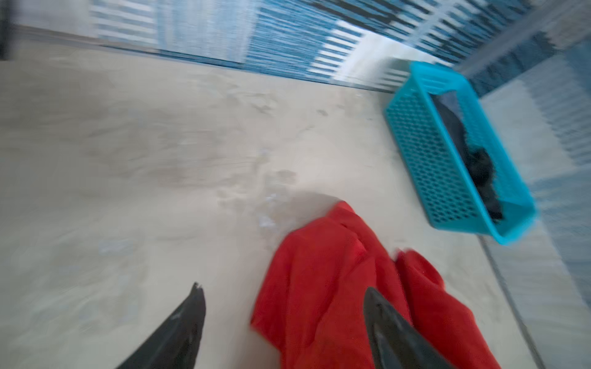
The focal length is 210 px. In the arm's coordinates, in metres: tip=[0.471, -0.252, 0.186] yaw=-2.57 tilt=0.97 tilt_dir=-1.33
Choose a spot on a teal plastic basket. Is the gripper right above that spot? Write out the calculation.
Teal plastic basket: at (456, 212)
Spot straight below the gripper: (218, 287)
Gap right in the picture ≈ 0.405 m
Gap up in the picture ≈ 0.110 m
Picture right, in the arm's axes = (cos(yaw), sin(yaw)) = (cos(-2.57), sin(-2.57)) = (-0.841, -0.541)
Picture up, in the arm's axes = (-sin(yaw), cos(yaw)) = (0.541, -0.841)
Move = gap right * picture right + gap up * picture up = 0.405 * (-0.841, -0.541) + 0.110 * (0.541, -0.841) = (-0.281, -0.312) m
Goal = tip + move = (0.471, -0.252) + (-0.281, -0.312) = (0.190, -0.564) m
Distance to move = sqrt((-0.281)^2 + (-0.312)^2) = 0.420 m
Lined up (within 0.02 m)? 0.420 >= 0.02, so no
